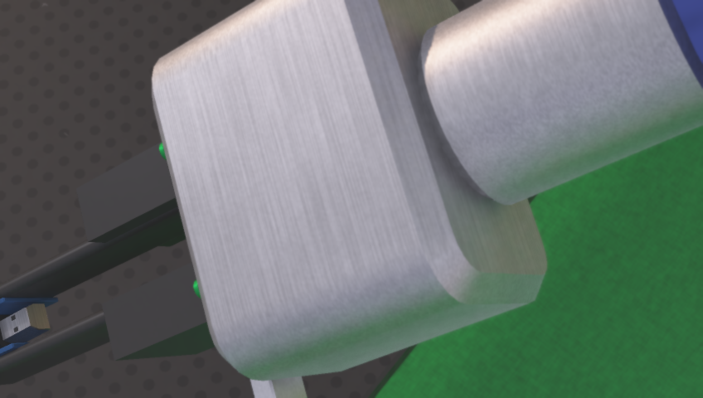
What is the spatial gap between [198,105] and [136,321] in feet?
0.192

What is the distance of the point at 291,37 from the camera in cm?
21.1

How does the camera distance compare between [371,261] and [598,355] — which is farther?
[598,355]

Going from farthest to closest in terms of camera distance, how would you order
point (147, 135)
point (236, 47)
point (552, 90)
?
point (147, 135)
point (236, 47)
point (552, 90)

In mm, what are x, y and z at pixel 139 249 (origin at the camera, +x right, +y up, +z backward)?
(-58, -14, -273)

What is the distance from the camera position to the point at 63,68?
529 millimetres

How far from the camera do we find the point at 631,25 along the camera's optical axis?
182 millimetres

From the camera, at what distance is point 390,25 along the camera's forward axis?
0.680 feet

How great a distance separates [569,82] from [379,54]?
3.9cm

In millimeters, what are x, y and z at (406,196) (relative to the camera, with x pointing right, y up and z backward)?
(11, 1, -194)

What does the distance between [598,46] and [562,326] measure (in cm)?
123.5

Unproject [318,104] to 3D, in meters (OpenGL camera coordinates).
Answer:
(-0.007, 0.019, -0.206)

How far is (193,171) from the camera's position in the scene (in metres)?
0.222

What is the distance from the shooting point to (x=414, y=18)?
0.722ft

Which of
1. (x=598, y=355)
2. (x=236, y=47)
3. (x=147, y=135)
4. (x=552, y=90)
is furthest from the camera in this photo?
(x=598, y=355)

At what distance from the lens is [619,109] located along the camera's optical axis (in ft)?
0.619

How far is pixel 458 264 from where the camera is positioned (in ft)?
0.634

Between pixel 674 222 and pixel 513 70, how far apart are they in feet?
4.319

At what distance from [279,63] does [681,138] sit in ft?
4.494

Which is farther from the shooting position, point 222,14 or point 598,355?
point 598,355

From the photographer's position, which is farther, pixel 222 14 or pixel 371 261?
pixel 222 14

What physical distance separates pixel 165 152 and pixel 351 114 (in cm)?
5.3

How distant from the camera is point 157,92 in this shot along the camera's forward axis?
0.230 meters
